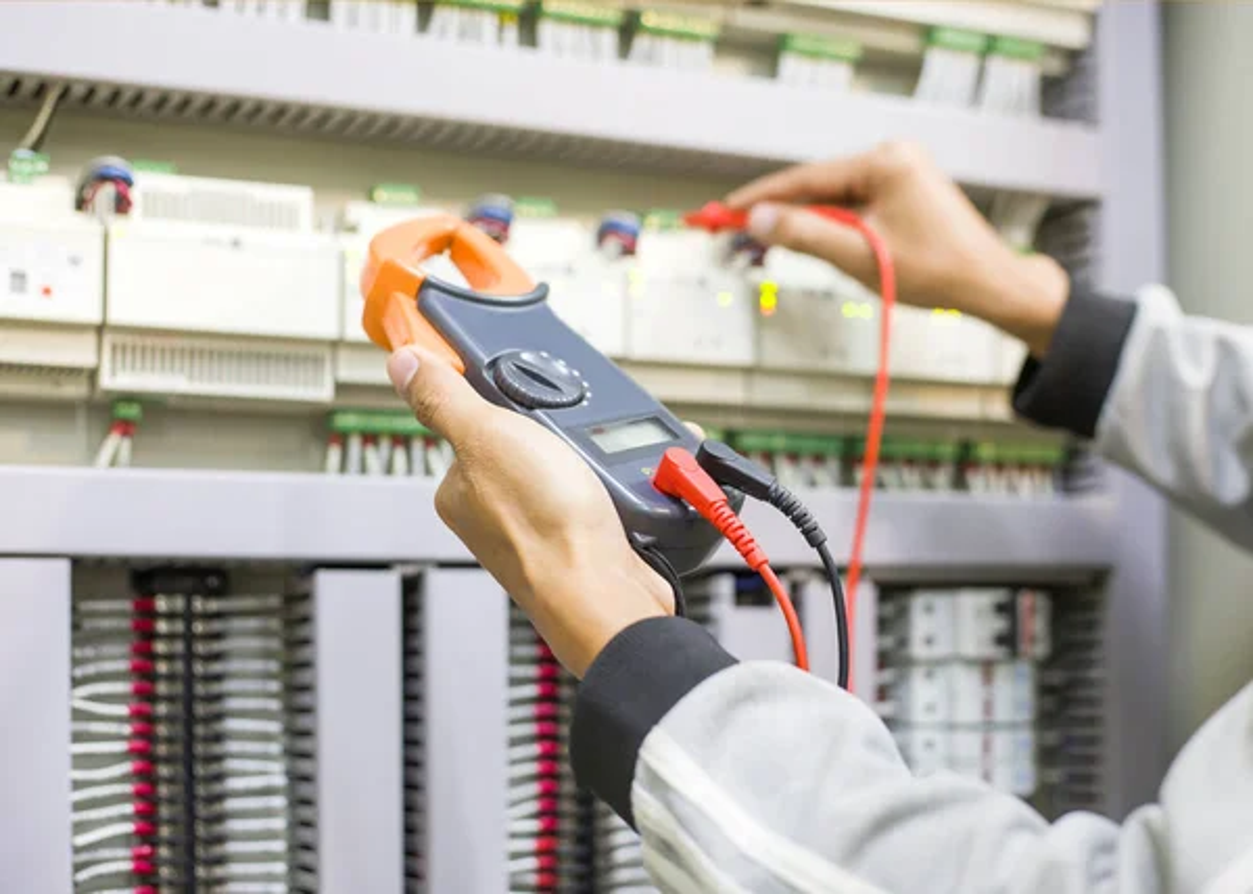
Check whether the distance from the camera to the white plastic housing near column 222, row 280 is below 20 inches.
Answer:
No
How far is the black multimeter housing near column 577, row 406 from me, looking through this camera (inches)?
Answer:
39.3 inches
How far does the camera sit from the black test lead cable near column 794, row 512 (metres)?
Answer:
0.969 metres
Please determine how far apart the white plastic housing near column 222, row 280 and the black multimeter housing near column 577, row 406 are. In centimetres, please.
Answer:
22.4 centimetres
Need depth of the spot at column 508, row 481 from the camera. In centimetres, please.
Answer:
91.9 centimetres
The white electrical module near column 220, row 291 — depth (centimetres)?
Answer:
110.5 centimetres
